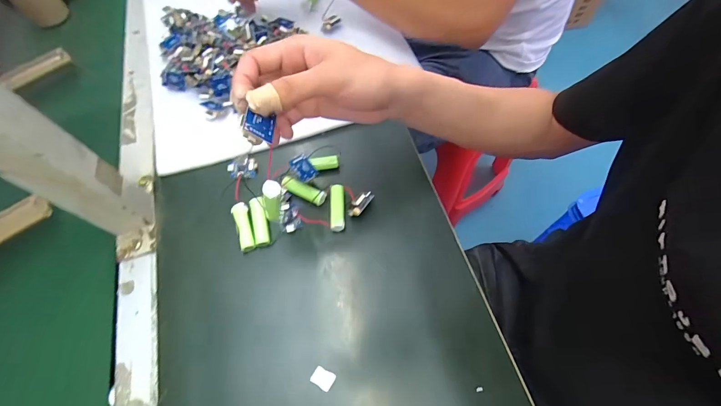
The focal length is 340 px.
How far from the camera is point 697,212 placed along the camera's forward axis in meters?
0.26

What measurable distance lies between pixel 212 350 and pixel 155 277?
12.6 cm

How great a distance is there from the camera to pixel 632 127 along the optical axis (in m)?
0.30

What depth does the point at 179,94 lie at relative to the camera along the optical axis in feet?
1.44

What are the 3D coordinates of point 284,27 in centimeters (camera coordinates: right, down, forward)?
(-10.6, -24.5, 46.7)

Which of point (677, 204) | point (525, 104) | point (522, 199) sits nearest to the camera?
point (677, 204)

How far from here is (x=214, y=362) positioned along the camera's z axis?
1.315 ft

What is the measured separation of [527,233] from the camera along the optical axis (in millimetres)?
1100

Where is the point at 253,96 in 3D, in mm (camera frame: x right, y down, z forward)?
(-70, -70, 219)

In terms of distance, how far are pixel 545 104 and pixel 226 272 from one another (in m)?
0.43

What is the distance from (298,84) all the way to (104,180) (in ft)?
0.72

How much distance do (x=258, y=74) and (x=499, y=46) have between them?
55.0 centimetres

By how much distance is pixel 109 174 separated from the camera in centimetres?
31.7

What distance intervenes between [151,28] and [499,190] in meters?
1.02

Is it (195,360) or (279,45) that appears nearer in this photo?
(279,45)

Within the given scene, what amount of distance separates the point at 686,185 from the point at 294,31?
1.541 feet

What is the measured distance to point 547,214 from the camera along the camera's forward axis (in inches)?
42.31

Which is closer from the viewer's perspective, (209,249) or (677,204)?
(677,204)

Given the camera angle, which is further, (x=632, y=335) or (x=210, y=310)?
(x=210, y=310)

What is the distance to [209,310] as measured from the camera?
418mm

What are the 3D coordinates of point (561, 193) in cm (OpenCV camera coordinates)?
(62.4, -3.0, 104.2)

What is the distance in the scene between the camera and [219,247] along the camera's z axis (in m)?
0.43

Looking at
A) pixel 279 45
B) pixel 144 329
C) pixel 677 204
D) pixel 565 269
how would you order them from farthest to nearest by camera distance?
pixel 565 269
pixel 144 329
pixel 677 204
pixel 279 45
